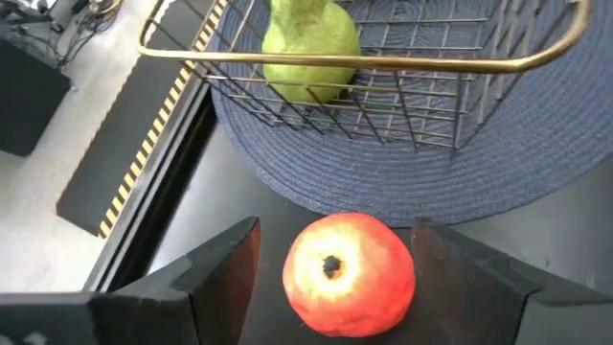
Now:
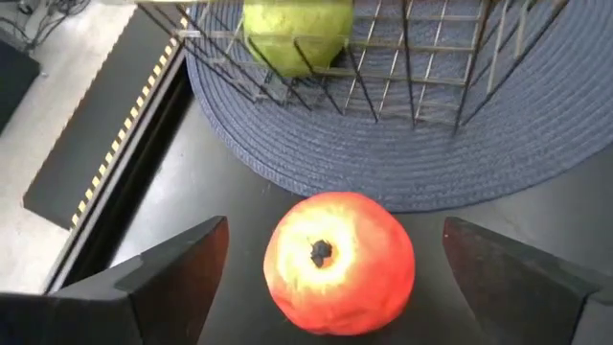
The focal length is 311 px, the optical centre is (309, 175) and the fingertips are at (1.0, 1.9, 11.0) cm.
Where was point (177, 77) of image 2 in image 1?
[203, 103]
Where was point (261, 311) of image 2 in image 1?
[282, 316]
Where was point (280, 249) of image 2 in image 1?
[296, 263]
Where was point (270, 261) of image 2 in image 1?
[288, 273]
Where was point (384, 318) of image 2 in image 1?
[386, 323]
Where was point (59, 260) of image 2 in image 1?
[105, 263]
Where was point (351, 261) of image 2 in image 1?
[357, 274]
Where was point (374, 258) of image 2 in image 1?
[376, 271]
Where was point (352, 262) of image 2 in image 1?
[358, 274]
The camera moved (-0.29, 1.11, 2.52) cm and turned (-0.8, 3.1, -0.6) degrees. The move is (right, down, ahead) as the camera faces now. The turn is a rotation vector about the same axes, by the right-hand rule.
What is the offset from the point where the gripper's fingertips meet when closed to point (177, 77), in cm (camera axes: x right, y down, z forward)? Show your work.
Match in image 1: (203, 103)
Lens distortion: small
Corrected for the turn = (203, 103) rotated by (0.8, -3.1, 0.6) degrees = (184, 96)
Disparity in y = 96 - 77 = 19 px
Pixels from centre = 96 - 175 = -79 px
Depth = (focal length * move down - pixels from centre * move ahead) / disparity = (311 * 1.11 - (-79) * 2.52) / 19 = (345.21 - (-199.08)) / 19 = 544.29 / 19 = 28.6 cm
Right of the camera = (x - centre x) * depth / focal length = (177 - 309) * 28.6 / 311 = -12.1 cm
Down from the camera = (y - centre y) * depth / focal length = (77 - 175) * 28.6 / 311 = -9.0 cm
Offset = (right, down, depth) - fingertips = (-12.1, -9.0, 28.6) - (1.0, 1.9, 11.0) = (-13.1, -10.9, 17.6) cm
Would the fingertips close on that exact spot? no
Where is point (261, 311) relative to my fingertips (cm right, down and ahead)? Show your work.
Match in image 1: (282, 316)
Lens distortion: small
Corrected for the turn = (282, 316) rotated by (0.8, -3.1, 0.6) degrees = (264, 311)
Disparity in x = 264 - 261 = 3 px, too small to triangulate
Depth by eye: about 20.1 cm
Right of the camera = (x - centre x) * depth / focal length = (261 - 309) * 20.1 / 311 = -3.1 cm
Down from the camera = (y - centre y) * depth / focal length = (311 - 175) * 20.1 / 311 = 8.8 cm
Offset = (right, down, depth) - fingertips = (-3.1, 8.8, 20.1) - (1.0, 1.9, 11.0) = (-4.1, 6.9, 9.1) cm
Would the fingertips close on that exact spot? no
